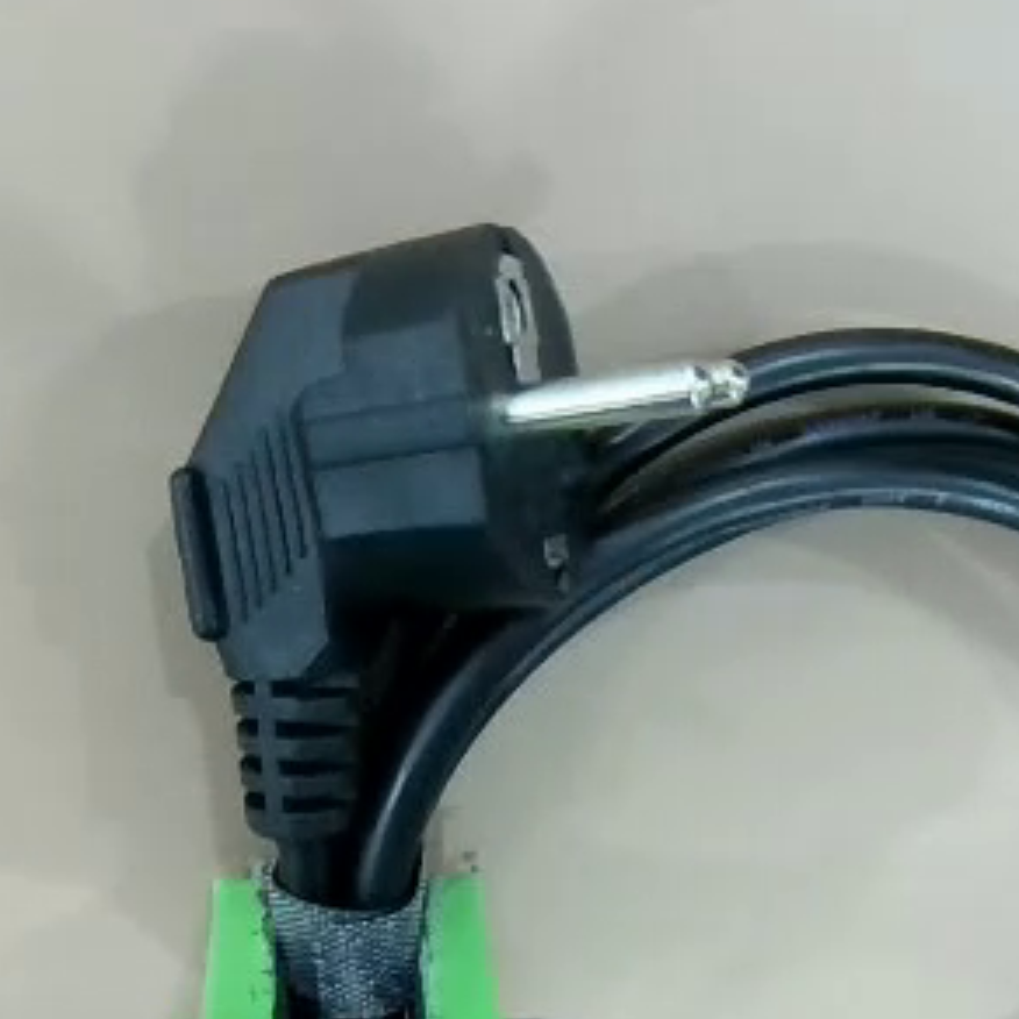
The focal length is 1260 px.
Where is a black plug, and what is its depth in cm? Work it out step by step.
Position in the image: (378, 479)
Edge pixels: (235, 358), (507, 608)
Apparent size = √((507 - 235)² + (608 - 358)²) = 369 px
True size ≈ 3.5 cm
Depth = focal length · true size / apparent size = 1260 · 3.5 / 369 = 12.0 cm
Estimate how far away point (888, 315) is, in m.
0.145
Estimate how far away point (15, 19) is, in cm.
12.5
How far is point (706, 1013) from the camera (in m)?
0.171
